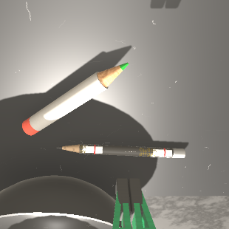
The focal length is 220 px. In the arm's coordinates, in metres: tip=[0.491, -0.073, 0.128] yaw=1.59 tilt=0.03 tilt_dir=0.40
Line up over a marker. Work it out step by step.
Marker: pixel (72, 100)
Going straight down, the gripper lands at: (119, 110)
Gap right in the image ~ -0.035 m
Gap up in the image ~ 0.020 m
Image right, in the arm's axes = (cos(yaw), sin(yaw)) = (cos(1.59), sin(1.59)) = (-0.019, 1.000)
Image up, in the arm's axes = (-sin(yaw), cos(yaw)) = (-1.000, -0.019)
Move = gap right * image right + gap up * image up = -0.035 * (-0.019, 1.000) + 0.020 * (-1.000, -0.019) = (-0.019, -0.035) m
Target = tip + move = (0.491, -0.073) + (-0.019, -0.035) = (0.472, -0.108) m
Length of the move = sqrt((-0.019)**2 + (-0.035)**2) = 0.040 m
Already lined up (within 0.02 m)? 0.040 >= 0.02, so no
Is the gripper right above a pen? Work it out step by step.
Pen: pixel (126, 151)
Going straight down, the gripper lands at: (119, 110)
Gap right in the image ~ 0.009 m
Gap up in the image ~ -0.043 m
Image right, in the arm's axes = (cos(yaw), sin(yaw)) = (cos(1.59), sin(1.59)) = (-0.019, 1.000)
Image up, in the arm's axes = (-sin(yaw), cos(yaw)) = (-1.000, -0.019)
Move = gap right * image right + gap up * image up = 0.009 * (-0.019, 1.000) + (-0.043) * (-1.000, -0.019) = (0.043, 0.010) m
Target = tip + move = (0.491, -0.073) + (0.043, 0.010) = (0.534, -0.063) m
Length of the move = sqrt(0.043**2 + 0.010**2) = 0.044 m
Lined up (within 0.02 m)? 0.044 >= 0.02, so no
